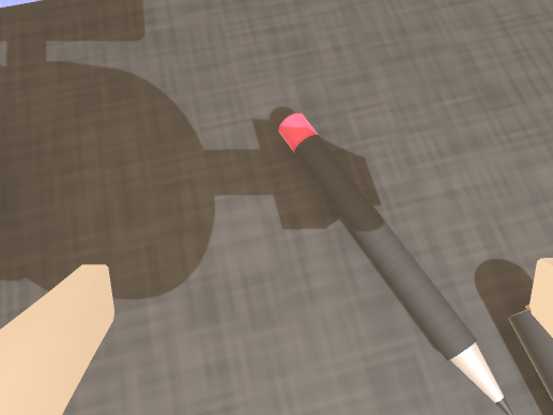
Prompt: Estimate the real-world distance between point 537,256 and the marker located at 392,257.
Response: 60 millimeters.

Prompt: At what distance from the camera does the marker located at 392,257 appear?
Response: 164 millimeters.

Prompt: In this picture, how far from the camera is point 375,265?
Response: 175 millimeters.

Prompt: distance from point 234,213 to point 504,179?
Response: 111 millimeters.

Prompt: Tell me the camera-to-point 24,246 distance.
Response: 181 millimeters.

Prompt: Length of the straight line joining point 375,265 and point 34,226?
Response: 134 millimeters.

